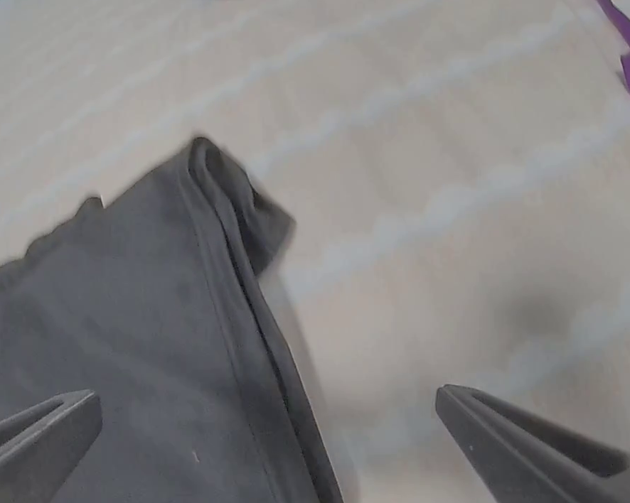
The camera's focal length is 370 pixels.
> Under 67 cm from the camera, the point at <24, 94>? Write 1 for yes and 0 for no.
1
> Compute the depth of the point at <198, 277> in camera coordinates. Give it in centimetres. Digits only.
17.3
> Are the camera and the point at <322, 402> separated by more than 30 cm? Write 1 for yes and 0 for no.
0
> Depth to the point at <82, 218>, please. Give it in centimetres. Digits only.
20.7
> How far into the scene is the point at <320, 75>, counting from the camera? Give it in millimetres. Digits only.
225
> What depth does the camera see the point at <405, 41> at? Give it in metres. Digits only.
0.220
